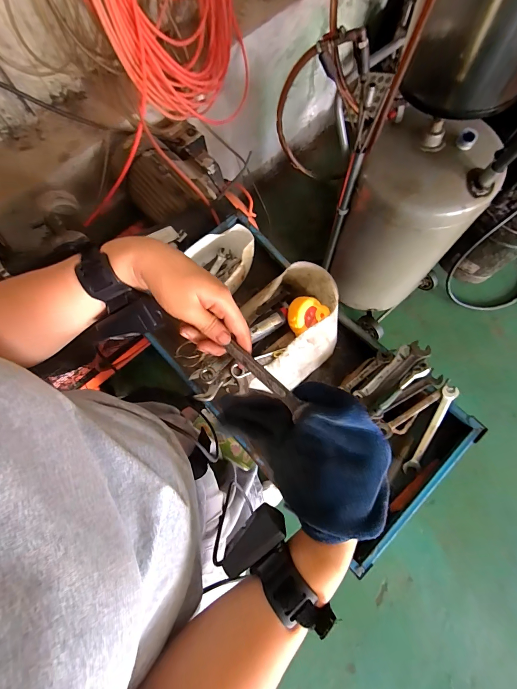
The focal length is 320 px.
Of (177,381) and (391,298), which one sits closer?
(177,381)

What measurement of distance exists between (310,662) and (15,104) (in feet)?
7.087

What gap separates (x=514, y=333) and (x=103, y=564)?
1673 millimetres

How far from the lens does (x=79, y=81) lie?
927mm

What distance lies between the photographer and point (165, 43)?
81.4cm

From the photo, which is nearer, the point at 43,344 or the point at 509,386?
the point at 43,344

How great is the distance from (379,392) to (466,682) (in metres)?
1.135

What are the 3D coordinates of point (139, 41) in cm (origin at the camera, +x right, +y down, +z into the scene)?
(-27.0, -69.0, 72.7)

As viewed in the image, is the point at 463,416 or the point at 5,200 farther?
the point at 5,200

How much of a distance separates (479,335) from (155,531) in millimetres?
1500

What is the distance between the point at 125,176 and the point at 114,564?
98.4cm

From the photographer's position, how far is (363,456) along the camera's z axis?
28.6 cm

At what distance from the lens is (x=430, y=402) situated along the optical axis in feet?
1.987

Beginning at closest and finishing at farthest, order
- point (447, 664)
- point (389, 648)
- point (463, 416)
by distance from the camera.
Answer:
1. point (463, 416)
2. point (447, 664)
3. point (389, 648)

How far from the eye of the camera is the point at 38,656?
0.140 m

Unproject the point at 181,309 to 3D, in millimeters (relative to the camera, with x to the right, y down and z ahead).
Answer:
(-71, -33, 292)

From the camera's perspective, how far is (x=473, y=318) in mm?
1366

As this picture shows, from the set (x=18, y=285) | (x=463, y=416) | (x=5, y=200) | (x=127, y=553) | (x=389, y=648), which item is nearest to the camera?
(x=127, y=553)

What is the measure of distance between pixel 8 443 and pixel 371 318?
4.201 feet

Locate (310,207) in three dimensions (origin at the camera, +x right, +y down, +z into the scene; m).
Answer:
(0.264, -0.696, 1.622)

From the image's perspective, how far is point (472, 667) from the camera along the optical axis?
3.308 ft

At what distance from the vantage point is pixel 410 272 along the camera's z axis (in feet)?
3.456

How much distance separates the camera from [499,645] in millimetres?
986
